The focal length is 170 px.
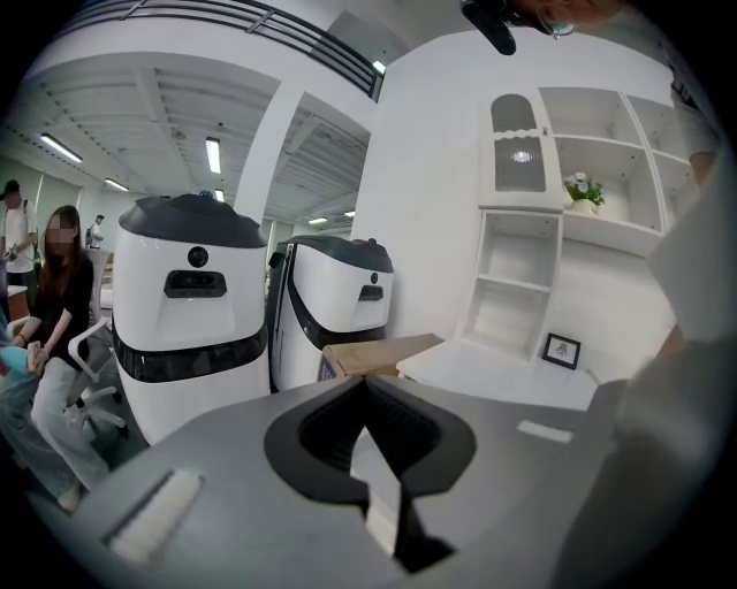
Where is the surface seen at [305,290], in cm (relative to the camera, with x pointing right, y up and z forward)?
(-24.8, 0.7, 70.1)

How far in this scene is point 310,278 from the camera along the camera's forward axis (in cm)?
69.3

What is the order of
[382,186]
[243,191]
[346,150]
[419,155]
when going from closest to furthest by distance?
[243,191] → [419,155] → [382,186] → [346,150]

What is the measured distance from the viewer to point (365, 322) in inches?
31.66

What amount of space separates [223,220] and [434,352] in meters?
0.694

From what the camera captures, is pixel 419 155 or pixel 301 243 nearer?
pixel 301 243

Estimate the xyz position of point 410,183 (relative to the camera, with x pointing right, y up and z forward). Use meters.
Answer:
(0.315, 0.760, 1.076)

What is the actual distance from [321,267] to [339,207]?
4399mm

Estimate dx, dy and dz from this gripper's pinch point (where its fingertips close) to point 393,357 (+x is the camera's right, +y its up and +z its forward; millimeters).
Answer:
(86, -168, 454)

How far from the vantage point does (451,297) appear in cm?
85.4

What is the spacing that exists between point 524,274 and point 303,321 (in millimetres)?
980

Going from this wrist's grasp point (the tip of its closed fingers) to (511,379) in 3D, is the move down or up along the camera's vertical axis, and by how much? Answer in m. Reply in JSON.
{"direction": "down", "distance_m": 0.168}

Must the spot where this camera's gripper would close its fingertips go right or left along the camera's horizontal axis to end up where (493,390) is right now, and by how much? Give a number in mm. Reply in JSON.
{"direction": "right", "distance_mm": 264}

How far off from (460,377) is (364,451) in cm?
27.0

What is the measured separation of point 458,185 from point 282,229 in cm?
667.9

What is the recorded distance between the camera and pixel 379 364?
19.85 inches

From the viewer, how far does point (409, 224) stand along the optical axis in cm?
107.9

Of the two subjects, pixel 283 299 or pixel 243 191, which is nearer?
pixel 283 299

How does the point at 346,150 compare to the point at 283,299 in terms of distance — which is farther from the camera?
the point at 346,150

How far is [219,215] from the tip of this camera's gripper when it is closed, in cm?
54.8

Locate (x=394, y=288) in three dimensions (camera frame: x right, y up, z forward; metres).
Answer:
(0.193, 0.027, 1.146)

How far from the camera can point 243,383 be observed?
489mm

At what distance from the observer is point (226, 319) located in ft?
1.417

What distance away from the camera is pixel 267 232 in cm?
581.1

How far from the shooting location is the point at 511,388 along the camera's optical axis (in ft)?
0.974

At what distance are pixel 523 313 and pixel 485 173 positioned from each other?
1.947 feet

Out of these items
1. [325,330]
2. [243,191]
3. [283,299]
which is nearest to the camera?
[325,330]
